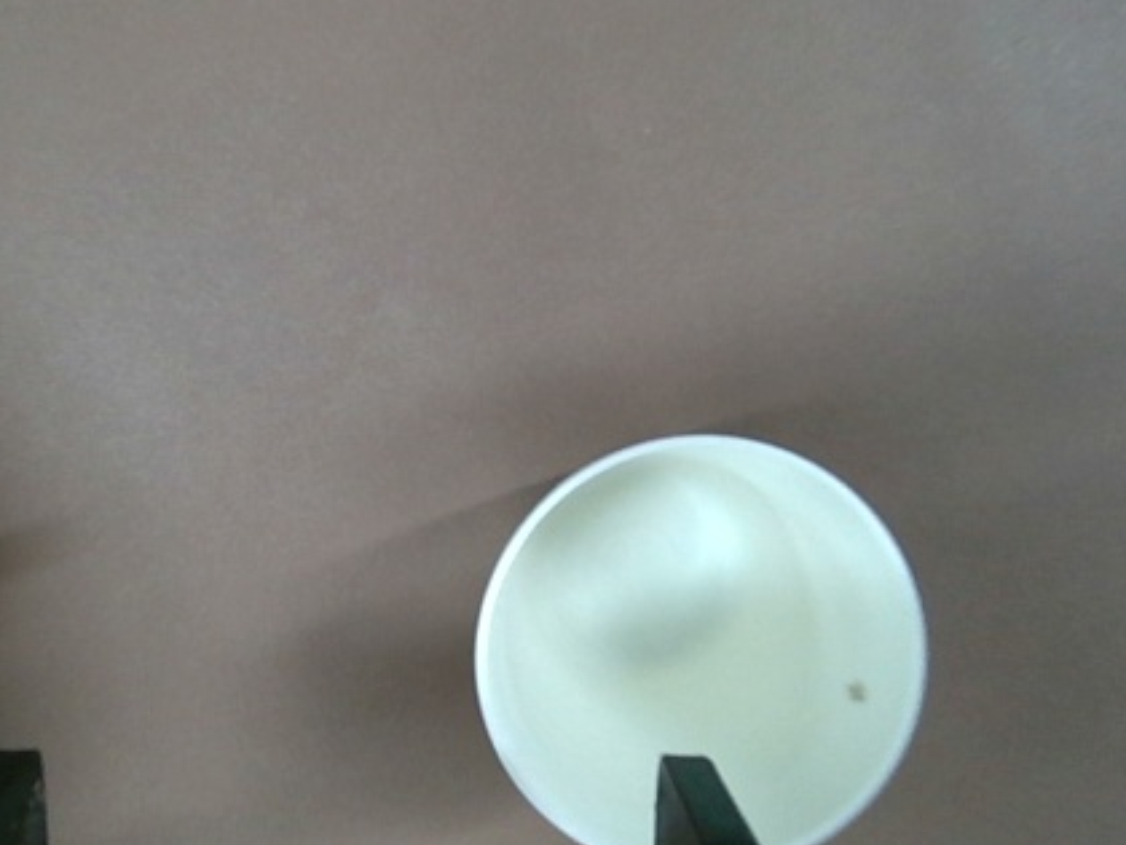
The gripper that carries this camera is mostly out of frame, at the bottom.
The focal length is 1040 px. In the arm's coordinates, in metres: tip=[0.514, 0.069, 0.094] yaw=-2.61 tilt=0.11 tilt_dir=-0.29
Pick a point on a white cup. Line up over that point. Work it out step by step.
White cup: at (703, 596)
Where the gripper would land: (407, 660)
Error right in the image ~ 0.073 m
Error up in the image ~ 0.016 m
Image right, in the arm's axes = (cos(yaw), sin(yaw)) = (cos(-2.61), sin(-2.61)) = (-0.862, -0.507)
Image up, in the arm's axes = (-sin(yaw), cos(yaw)) = (0.507, -0.862)
Move = error right * image right + error up * image up = 0.073 * (-0.862, -0.507) + 0.016 * (0.507, -0.862) = (-0.055, -0.051) m
Target = tip + move = (0.514, 0.069) + (-0.055, -0.051) = (0.459, 0.018) m
Length of the move = sqrt((-0.055)**2 + (-0.051)**2) = 0.075 m
Already lined up (within 0.02 m)? 0.075 >= 0.02, so no
